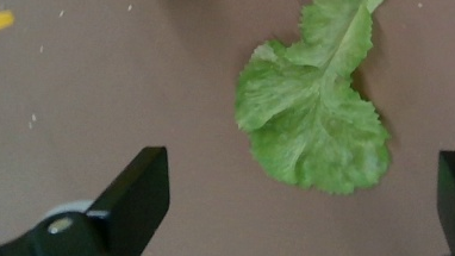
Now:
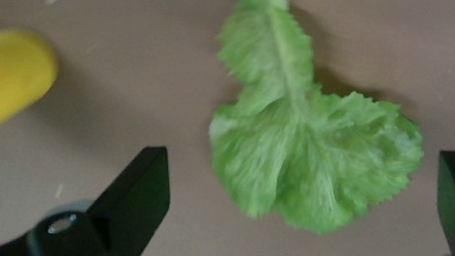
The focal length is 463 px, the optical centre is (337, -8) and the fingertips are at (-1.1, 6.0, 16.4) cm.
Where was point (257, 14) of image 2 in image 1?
[348, 3]
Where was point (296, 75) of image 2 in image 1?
[342, 61]
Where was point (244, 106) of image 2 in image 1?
[290, 53]
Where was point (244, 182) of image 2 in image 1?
[251, 101]
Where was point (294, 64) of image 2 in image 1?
[347, 54]
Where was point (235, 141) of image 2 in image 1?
[266, 70]
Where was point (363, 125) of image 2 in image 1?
[357, 129]
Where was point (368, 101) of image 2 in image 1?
[374, 116]
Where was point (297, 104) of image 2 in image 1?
[326, 79]
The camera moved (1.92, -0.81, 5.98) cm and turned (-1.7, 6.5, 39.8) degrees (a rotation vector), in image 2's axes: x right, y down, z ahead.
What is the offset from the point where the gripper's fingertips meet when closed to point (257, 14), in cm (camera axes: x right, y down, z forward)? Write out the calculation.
Same point in image 1: (348, 3)
Lens distortion: small
Without the rotation = (348, 3) rotated by (1.7, -6.5, -39.8) degrees = (299, -2)
Shift in x = 299 - 257 = 42 px
Pixels from centre = 299 - 337 = -38 px
Depth = (focal length * move right - pixels from centre * move ahead) / shift = (463 * 1.92 - (-38) * 5.98) / 42 = (888.96 - (-227.24)) / 42 = 1116.2 / 42 = 26.6 cm
Right of the camera = (x - centre x) * depth / focal length = (257 - 337) * 26.6 / 463 = -4.6 cm
Down from the camera = (y - centre y) * depth / focal length = (14 - (-8)) * 26.6 / 463 = 1.3 cm
From the fingertips = (right, down, depth) - fingertips = (-4.6, 1.3, 26.6) - (-1.1, 6.0, 16.4) = (-3.5, -4.7, 10.2) cm
Between the fingers? no
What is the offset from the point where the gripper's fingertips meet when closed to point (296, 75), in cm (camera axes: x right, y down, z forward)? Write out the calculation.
Same point in image 1: (342, 61)
Lens distortion: small
Without the rotation = (342, 61) rotated by (1.7, -6.5, -39.8) degrees = (332, 46)
Shift in x = 332 - 296 = 36 px
Pixels from centre = 332 - 337 = -5 px
Depth = (focal length * move right - pixels from centre * move ahead) / shift = (463 * 1.92 - (-5) * 5.98) / 36 = (888.96 - (-29.9)) / 36 = 918.86 / 36 = 25.5 cm
Right of the camera = (x - centre x) * depth / focal length = (296 - 337) * 25.5 / 463 = -2.3 cm
Down from the camera = (y - centre y) * depth / focal length = (75 - (-8)) * 25.5 / 463 = 4.6 cm
From the fingertips = (right, down, depth) - fingertips = (-2.3, 4.6, 25.5) - (-1.1, 6.0, 16.4) = (-1.2, -1.4, 9.1) cm
Between the fingers? no
